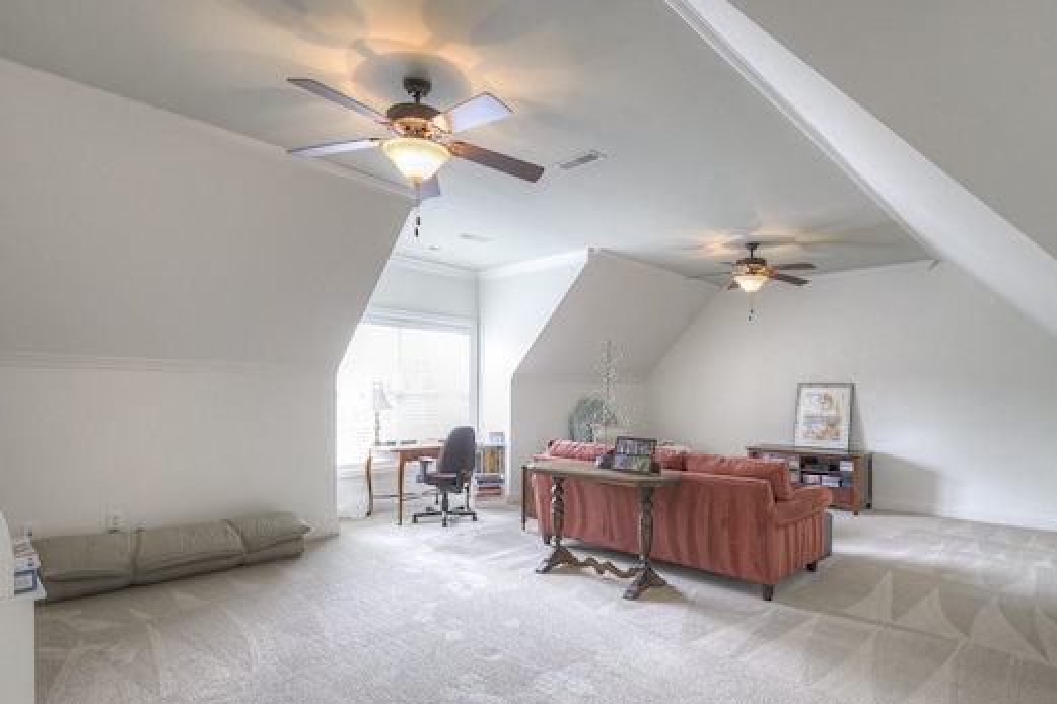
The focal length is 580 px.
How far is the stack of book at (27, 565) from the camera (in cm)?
162.2
